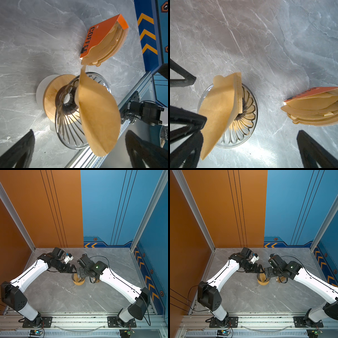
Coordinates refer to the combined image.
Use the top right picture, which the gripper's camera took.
the dripper near (247,115) fingertip range (cm)	7.7
